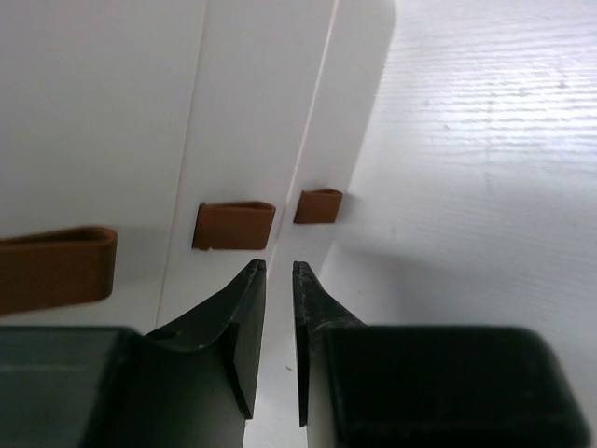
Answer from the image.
**Is the surface at column 236, row 364 farther from the camera than the surface at column 586, row 316, or is it the other way around? Format: JSON**
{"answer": "surface at column 586, row 316"}

**how far away is the surface at column 443, row 190 from the camera in this shot
Use cm. Format: JSON**
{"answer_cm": 22.6}

**How much distance separates the camera from the surface at column 427, row 280? Use cm. Format: JSON**
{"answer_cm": 23.9}

**How far is the surface at column 59, row 183 from me, looking through this camera? Use cm. Format: JSON**
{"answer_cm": 9.4}

**What is the range offset of the surface at column 283, row 245 behind the surface at column 255, row 208? Use cm. Format: JSON**
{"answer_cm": 4.8}

**Q: distance between the surface at column 236, row 364 and the surface at column 283, row 245? Use cm. Format: JSON**
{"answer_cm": 13.8}

